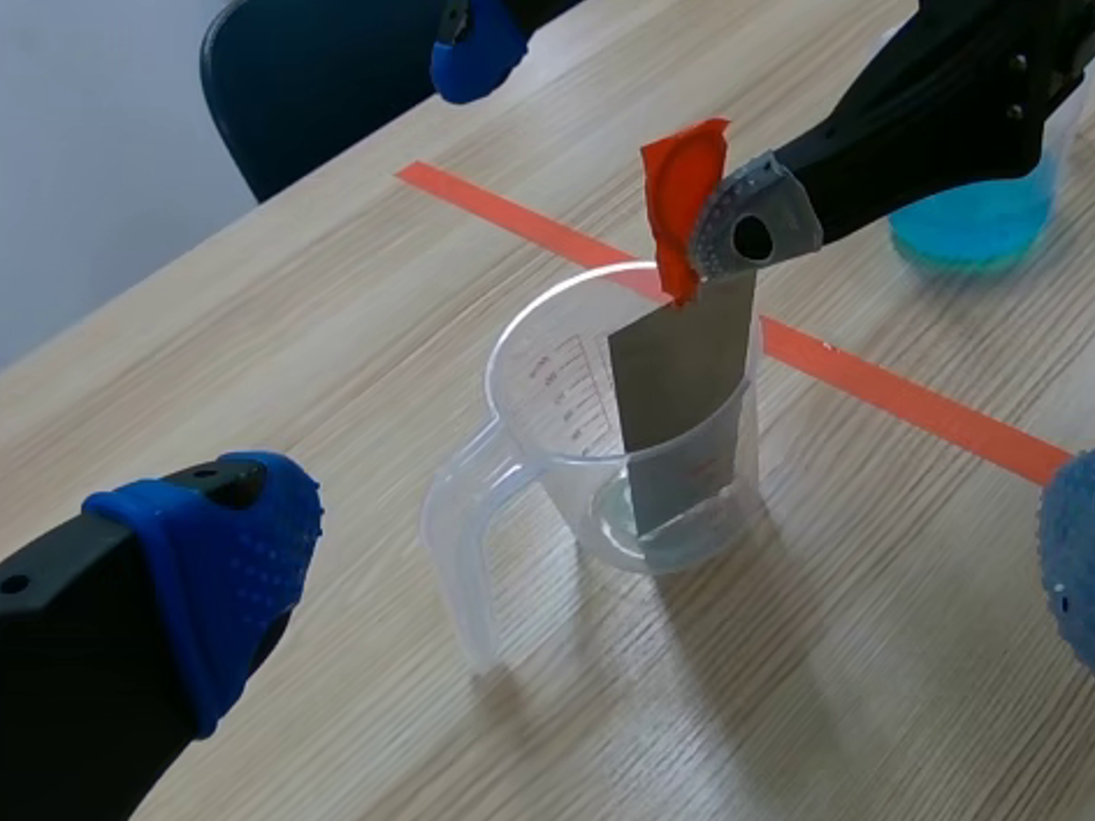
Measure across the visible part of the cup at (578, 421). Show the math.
Real span ≈ 11.0 cm
Edge pixels: (522, 311), (654, 571)
Apparent span = √((654 - 522)² + (571 - 311)²) = 292 px
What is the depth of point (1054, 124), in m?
0.37
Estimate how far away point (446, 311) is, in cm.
48.3
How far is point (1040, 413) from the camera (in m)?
0.36
